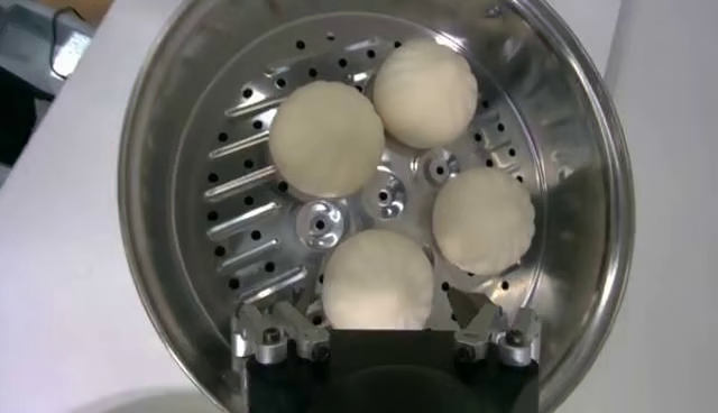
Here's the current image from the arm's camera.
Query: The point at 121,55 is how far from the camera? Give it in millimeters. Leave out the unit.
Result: 370
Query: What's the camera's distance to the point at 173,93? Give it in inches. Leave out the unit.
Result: 7.8
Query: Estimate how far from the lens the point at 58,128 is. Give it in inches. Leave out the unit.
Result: 13.7
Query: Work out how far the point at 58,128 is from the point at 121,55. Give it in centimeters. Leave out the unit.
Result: 9.4
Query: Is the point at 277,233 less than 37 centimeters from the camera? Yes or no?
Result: yes
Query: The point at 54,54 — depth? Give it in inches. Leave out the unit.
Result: 33.0
